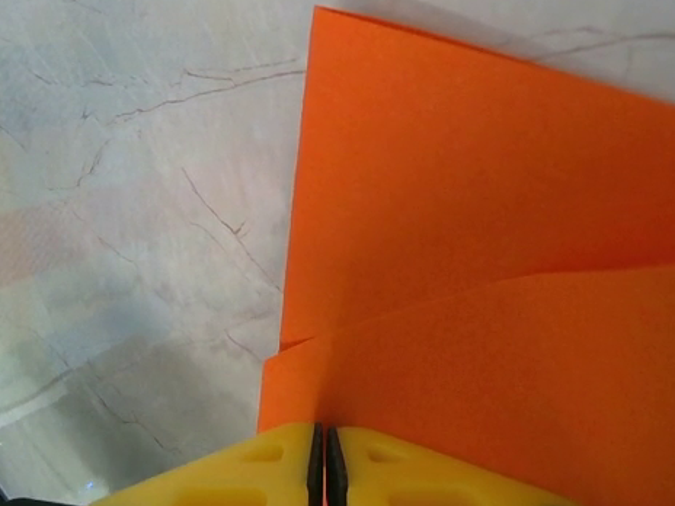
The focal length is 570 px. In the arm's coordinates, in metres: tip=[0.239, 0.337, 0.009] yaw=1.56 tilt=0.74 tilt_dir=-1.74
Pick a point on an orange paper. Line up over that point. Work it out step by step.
Orange paper: at (537, 291)
Spot straight below the gripper: (331, 449)
Error right in the picture ~ 0.031 m
Error up in the picture ~ 0.038 m
Picture right, in the arm's axes = (cos(yaw), sin(yaw)) = (cos(1.56), sin(1.56)) = (0.011, 1.000)
Picture up, in the arm's axes = (-sin(yaw), cos(yaw)) = (-1.000, 0.011)
Move = error right * picture right + error up * picture up = 0.031 * (0.011, 1.000) + 0.038 * (-1.000, 0.011) = (-0.038, 0.031) m
Target = tip + move = (0.239, 0.337) + (-0.038, 0.031) = (0.201, 0.368) m
Length of the move = sqrt((-0.038)**2 + 0.031**2) = 0.049 m
Lined up to begin with (within 0.02 m)? 0.049 >= 0.02, so no
